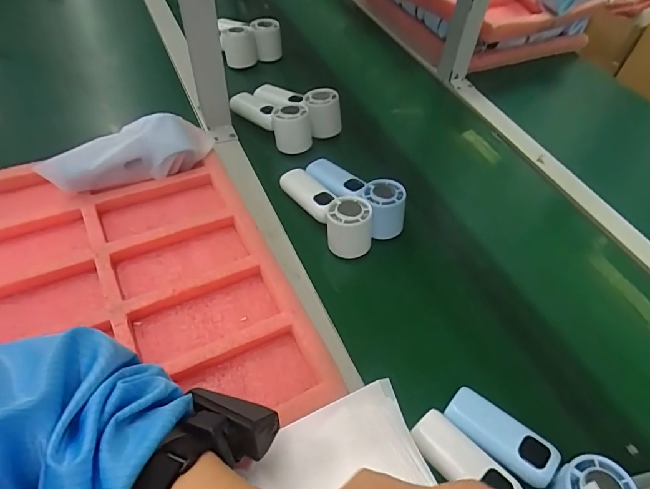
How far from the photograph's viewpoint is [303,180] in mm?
570

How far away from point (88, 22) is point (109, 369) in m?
0.82

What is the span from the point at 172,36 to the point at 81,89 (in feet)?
0.78

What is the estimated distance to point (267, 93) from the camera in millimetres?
696

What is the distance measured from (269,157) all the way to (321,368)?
37.2 centimetres

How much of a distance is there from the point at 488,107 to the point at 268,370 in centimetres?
64.4

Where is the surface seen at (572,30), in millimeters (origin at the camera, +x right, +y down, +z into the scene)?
(505, -434, 872)

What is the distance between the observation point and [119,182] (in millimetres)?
523

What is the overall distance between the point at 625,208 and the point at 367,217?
1.75 metres

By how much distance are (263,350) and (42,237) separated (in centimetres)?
28.6

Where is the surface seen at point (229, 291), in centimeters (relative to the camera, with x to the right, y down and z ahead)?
(-10.2, 5.0, 46.0)

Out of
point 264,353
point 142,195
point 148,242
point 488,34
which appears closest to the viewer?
point 264,353

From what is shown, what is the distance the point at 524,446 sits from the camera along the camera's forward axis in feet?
1.19

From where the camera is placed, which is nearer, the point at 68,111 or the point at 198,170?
the point at 198,170

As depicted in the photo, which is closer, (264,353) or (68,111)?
(264,353)

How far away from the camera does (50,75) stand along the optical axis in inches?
37.59

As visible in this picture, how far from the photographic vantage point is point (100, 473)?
9.55 inches

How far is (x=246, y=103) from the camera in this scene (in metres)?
0.66

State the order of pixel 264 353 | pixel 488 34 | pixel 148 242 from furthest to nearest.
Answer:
pixel 488 34 > pixel 148 242 > pixel 264 353

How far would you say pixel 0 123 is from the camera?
1048 millimetres

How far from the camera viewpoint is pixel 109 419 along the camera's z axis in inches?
10.63

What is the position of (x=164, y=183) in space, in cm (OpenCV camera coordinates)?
(-19.8, -7.5, 53.8)

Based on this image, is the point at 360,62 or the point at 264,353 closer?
the point at 264,353
